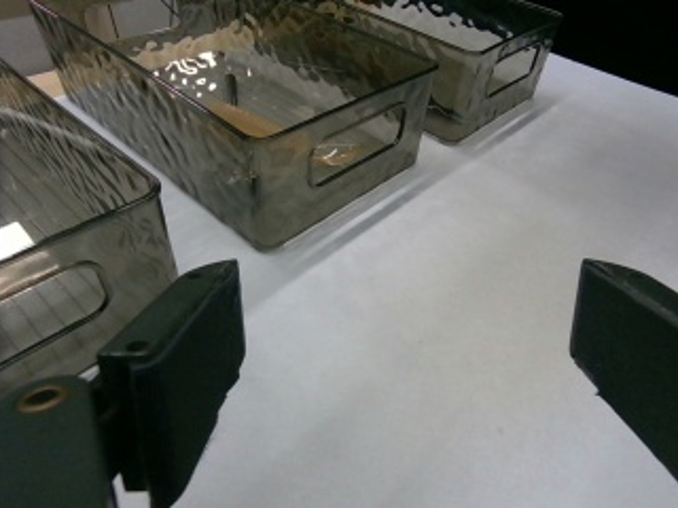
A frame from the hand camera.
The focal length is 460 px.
(1) Estimate depth: the spot at 193,221. Measure in meters. Just the number.
Solution: 0.291
(2) depth from camera for the spot at 422,445
Measure in meters. Just the number.
Solution: 0.196
(3) How far does the spot at 261,51 lie from the point of view of this shot? Measure in meters. Just the number.
Solution: 0.423
(4) how far is it the spot at 613,170 to the spot at 596,278
Measure in meters. Just the number.
Solution: 0.331
(5) How far does the camera sit from the spot at 119,56? Measure in meters. Just the number.
Solution: 0.278
(6) the camera and the spot at 613,170 less than 0.2 metres apart?
Solution: No.
(7) How do the spot at 320,22 and the spot at 596,278 compare, which is closer to the camera?
Solution: spot at 596,278
